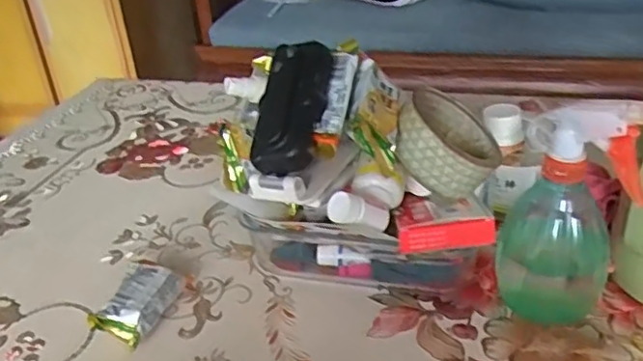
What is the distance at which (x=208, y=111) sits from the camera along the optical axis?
882 mm

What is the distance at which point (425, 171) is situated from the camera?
1.526 ft

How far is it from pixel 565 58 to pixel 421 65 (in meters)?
0.309

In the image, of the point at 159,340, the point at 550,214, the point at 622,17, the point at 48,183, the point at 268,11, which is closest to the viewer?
the point at 550,214

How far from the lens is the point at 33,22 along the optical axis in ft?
5.572

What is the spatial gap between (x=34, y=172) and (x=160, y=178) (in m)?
0.167

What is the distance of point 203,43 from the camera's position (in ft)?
5.045

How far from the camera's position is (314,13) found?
153.3 cm

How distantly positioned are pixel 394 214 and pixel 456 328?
0.346 ft

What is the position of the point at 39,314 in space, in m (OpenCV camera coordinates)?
(-0.249, 0.118, 0.536)

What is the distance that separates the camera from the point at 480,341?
474 mm

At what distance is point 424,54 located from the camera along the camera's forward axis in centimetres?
141.5

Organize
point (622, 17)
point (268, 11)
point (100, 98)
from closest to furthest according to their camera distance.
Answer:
point (100, 98), point (622, 17), point (268, 11)

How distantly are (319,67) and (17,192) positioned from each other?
17.88 inches

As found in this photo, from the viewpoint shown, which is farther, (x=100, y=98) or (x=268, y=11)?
(x=268, y=11)

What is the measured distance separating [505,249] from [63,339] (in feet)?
1.211

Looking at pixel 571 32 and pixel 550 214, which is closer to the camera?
pixel 550 214

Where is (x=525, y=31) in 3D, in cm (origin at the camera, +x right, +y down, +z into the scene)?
(45.2, -33.0, 134.9)

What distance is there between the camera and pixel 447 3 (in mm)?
1488

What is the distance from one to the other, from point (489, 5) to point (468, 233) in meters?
1.124

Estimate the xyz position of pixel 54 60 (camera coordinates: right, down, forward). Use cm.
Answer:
(-78.7, -35.5, 179.8)

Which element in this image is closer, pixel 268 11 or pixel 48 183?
pixel 48 183

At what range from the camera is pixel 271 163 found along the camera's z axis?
454mm
